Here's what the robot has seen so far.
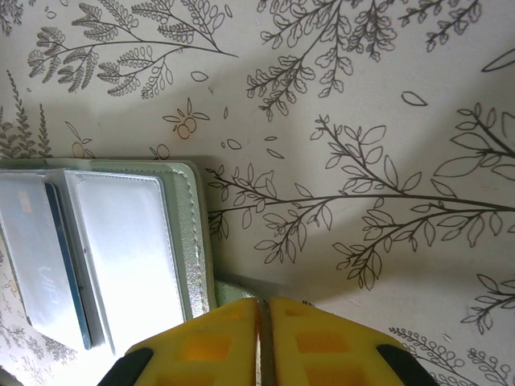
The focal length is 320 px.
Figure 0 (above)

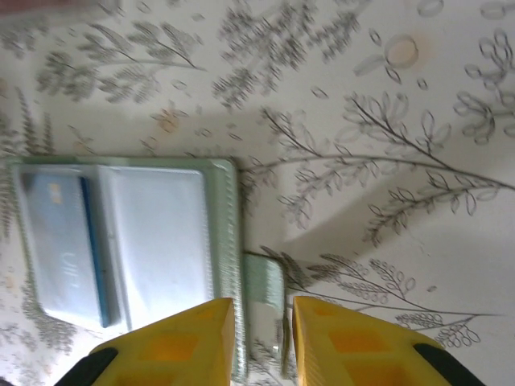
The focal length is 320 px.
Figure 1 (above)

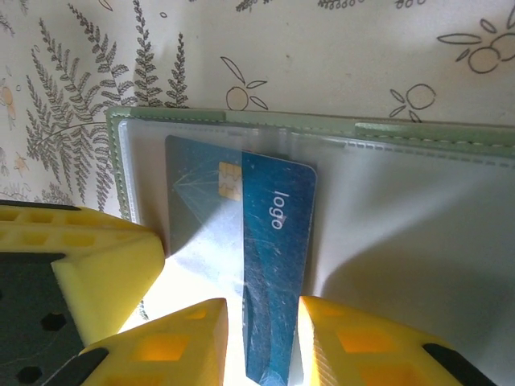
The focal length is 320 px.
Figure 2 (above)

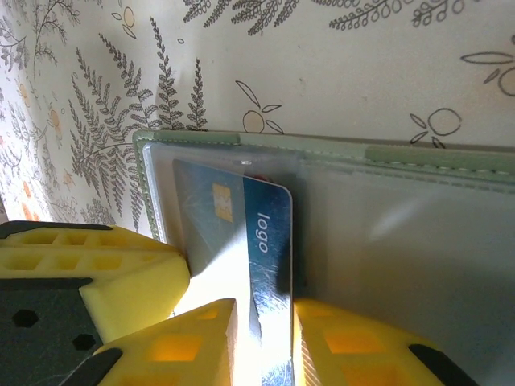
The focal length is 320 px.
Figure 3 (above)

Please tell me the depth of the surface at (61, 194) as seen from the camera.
approximately 253 mm
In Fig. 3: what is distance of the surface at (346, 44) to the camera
approximately 71 mm
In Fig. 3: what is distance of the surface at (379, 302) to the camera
approximately 85 mm
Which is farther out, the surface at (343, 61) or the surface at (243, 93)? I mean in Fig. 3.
the surface at (243, 93)
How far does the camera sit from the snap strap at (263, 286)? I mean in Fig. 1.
approximately 136 mm
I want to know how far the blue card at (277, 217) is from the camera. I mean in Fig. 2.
approximately 94 mm
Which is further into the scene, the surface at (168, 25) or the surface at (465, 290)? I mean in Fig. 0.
the surface at (168, 25)
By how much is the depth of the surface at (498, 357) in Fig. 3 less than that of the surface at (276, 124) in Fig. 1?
51 mm
